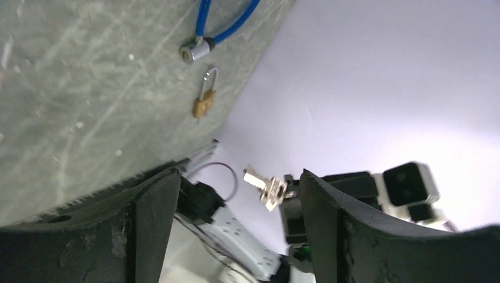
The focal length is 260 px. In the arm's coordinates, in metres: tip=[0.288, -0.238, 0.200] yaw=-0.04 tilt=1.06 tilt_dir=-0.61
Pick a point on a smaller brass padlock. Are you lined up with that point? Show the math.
Smaller brass padlock: at (203, 103)
Where the gripper would land, going straight down: (8, 14)
Error right in the image ≈ 0.090 m
Error up in the image ≈ -0.342 m
Image right, in the arm's axes = (cos(yaw), sin(yaw)) = (cos(-0.04), sin(-0.04)) = (0.999, -0.040)
Image up, in the arm's axes = (-sin(yaw), cos(yaw)) = (0.040, 0.999)
Move = error right * image right + error up * image up = 0.090 * (0.999, -0.040) + (-0.342) * (0.040, 0.999) = (0.076, -0.345) m
Target = tip + move = (0.288, -0.238) + (0.076, -0.345) = (0.364, -0.583) m
Length of the move = sqrt(0.076^2 + (-0.345)^2) = 0.353 m
Lined up (within 0.02 m)? 0.353 >= 0.02, so no
